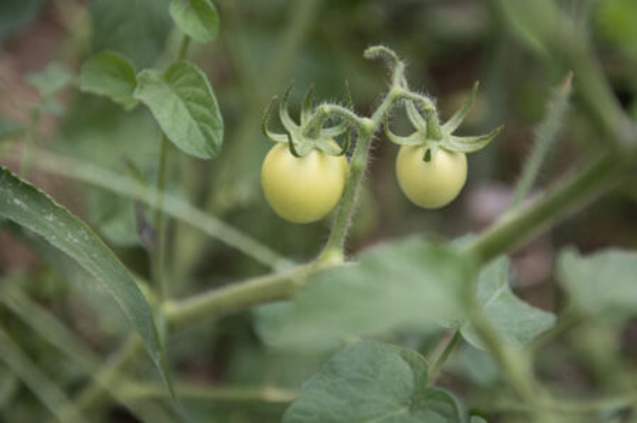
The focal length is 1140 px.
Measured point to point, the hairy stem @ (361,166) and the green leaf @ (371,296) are 7 cm apart.
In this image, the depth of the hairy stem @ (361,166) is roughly 27 cm.
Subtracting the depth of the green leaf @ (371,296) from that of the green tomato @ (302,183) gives 6 cm.
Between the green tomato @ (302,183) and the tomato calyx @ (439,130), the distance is 3 cm.
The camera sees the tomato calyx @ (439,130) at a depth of 27 cm.
